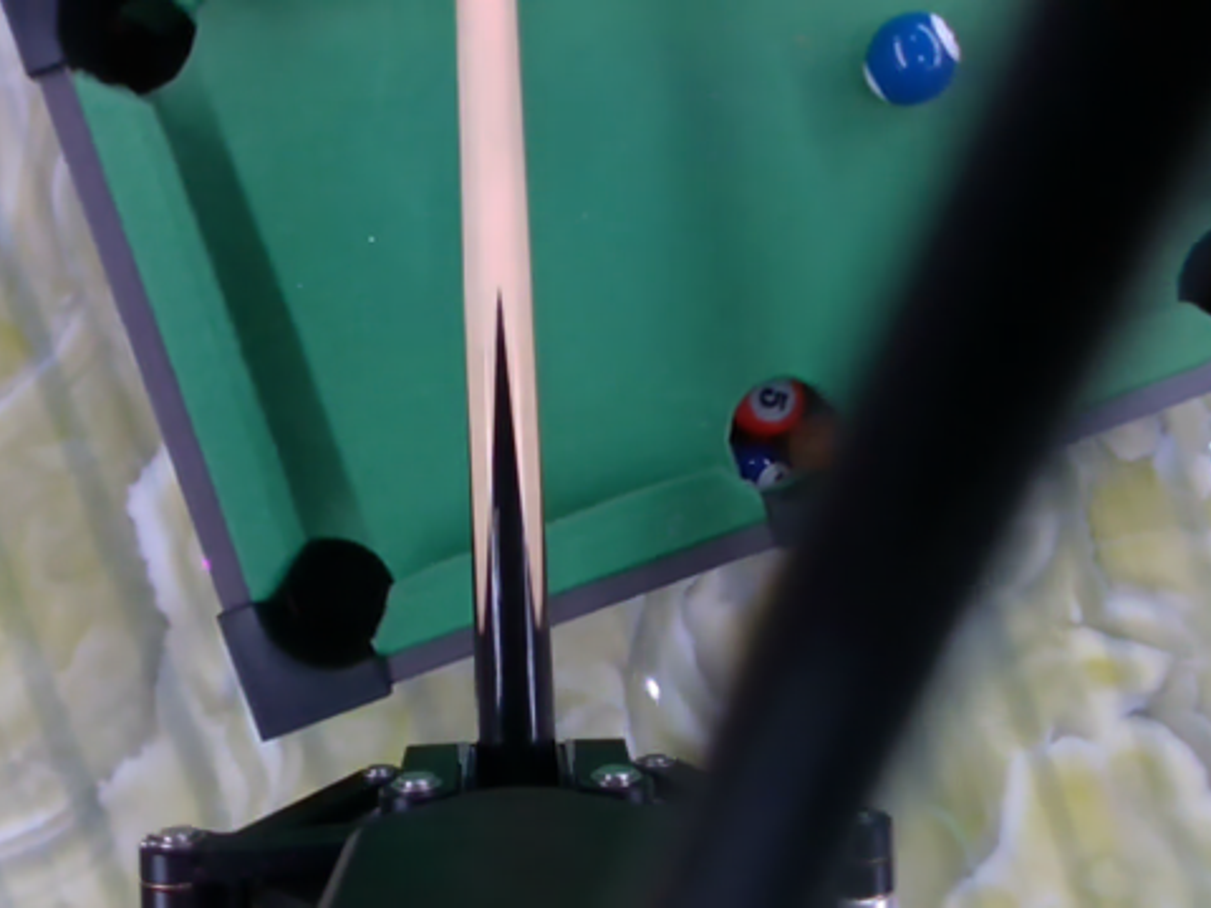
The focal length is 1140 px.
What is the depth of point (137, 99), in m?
0.32
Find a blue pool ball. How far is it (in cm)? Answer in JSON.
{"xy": [914, 54], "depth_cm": 32.0}
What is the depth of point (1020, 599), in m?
0.41
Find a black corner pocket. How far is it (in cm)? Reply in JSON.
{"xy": [321, 614], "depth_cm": 33.4}
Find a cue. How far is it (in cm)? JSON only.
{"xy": [518, 757], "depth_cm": 16.3}
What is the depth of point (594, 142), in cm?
34.1
